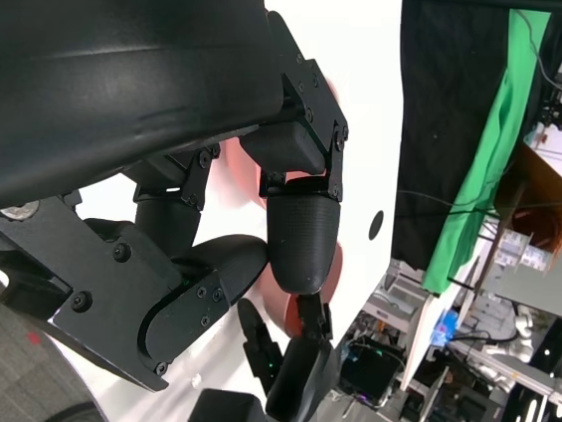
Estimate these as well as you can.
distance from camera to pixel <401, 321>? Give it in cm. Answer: Around 129.1 cm.
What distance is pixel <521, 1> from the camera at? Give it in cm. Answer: Its depth is about 60.3 cm.
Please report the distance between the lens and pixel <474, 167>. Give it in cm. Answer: That's 80.6 cm.
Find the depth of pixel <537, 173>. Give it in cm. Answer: 99.9 cm, roughly.
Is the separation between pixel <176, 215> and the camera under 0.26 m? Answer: yes
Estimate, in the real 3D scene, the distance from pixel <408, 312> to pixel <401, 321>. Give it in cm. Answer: ~5.2 cm
